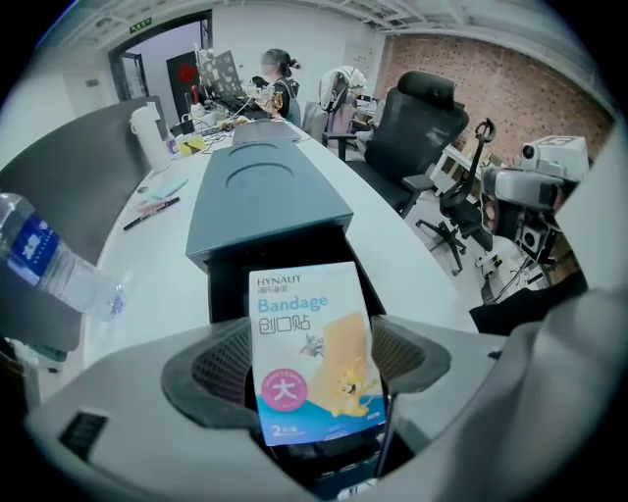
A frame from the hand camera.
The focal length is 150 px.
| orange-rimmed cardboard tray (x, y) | Not in view |
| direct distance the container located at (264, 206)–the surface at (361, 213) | 16.6 cm |
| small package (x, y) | (309, 342) |
